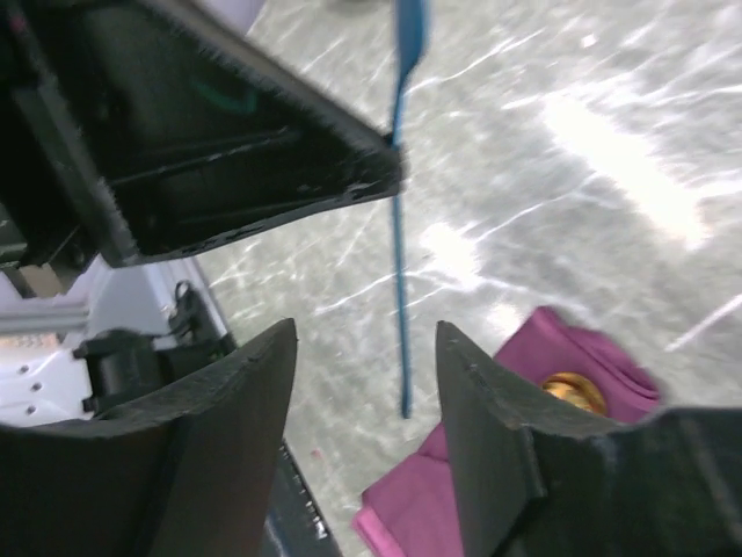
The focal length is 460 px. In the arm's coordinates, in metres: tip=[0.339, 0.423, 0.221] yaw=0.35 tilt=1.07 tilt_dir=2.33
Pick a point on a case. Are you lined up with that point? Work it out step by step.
Case: pixel (557, 353)
Where the gripper would land if lowered vertically: (544, 317)
Gap right in the image ~ 0.008 m
Gap up in the image ~ -0.022 m
Image right, in the arm's axes = (cos(yaw), sin(yaw)) = (cos(0.35), sin(0.35)) = (0.939, 0.343)
Image up, in the arm's axes = (-sin(yaw), cos(yaw)) = (-0.343, 0.939)
Move = gap right * image right + gap up * image up = 0.008 * (0.939, 0.343) + (-0.022) * (-0.343, 0.939) = (0.015, -0.018) m
Goal = tip + move = (0.339, 0.423) + (0.015, -0.018) = (0.354, 0.405) m
Length of the move = sqrt(0.015**2 + (-0.018)**2) = 0.023 m
Lined up (within 0.02 m)? 0.023 >= 0.02, so no
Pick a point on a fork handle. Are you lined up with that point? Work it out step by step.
Fork handle: pixel (400, 267)
Where the gripper would land if lowered vertically: (544, 317)
Gap right in the image ~ -0.123 m
Gap up in the image ~ 0.040 m
Image right, in the arm's axes = (cos(yaw), sin(yaw)) = (cos(0.35), sin(0.35)) = (0.939, 0.343)
Image up, in the arm's axes = (-sin(yaw), cos(yaw)) = (-0.343, 0.939)
Move = gap right * image right + gap up * image up = -0.123 * (0.939, 0.343) + 0.040 * (-0.343, 0.939) = (-0.129, -0.005) m
Goal = tip + move = (0.339, 0.423) + (-0.129, -0.005) = (0.210, 0.418) m
Length of the move = sqrt((-0.129)**2 + (-0.005)**2) = 0.129 m
Lined up (within 0.02 m)? 0.129 >= 0.02, so no
